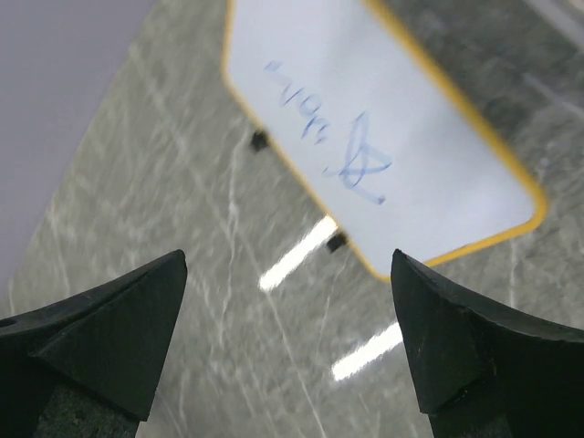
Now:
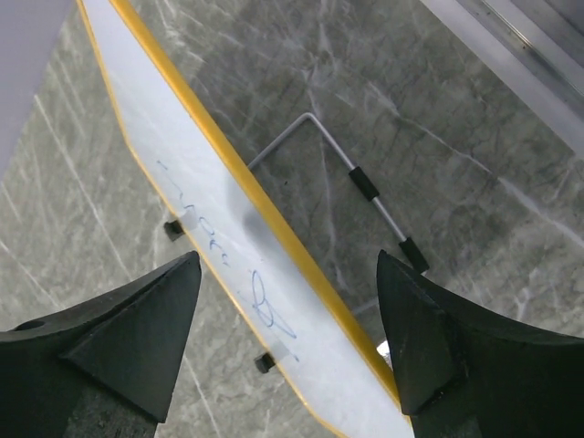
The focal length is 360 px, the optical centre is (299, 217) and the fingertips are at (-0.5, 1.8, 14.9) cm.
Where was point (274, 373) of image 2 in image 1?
[337, 260]
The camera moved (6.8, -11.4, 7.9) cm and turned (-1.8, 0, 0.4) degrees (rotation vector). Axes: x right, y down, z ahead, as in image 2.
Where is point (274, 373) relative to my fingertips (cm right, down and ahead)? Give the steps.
In image 1: (337, 260)
Lens distortion: small
Corrected for the turn = (337, 260) rotated by (1.8, 0, -0.4) degrees = (337, 248)
Parallax in y = 248 − 373 = -125 px
Pixels from centre = 248 − 217 = 31 px
Depth = (focal length × move down − pixels from centre × move ahead) ÷ parallax = (360 × (-11.4) − 31 × 7.9) ÷ (-125) = (-4104 − 244.9) ÷ (-125) = -4348.9 ÷ (-125) = 34.8 cm
Right of the camera ≈ -2.4 cm
Down from the camera ≈ 15.2 cm
From the fingertips = (right, down, depth) − fingertips = (-2.4, 15.2, 34.8) − (-0.5, 1.8, 14.9) = (-1.9, 13.4, 19.9) cm
Between the fingers? no
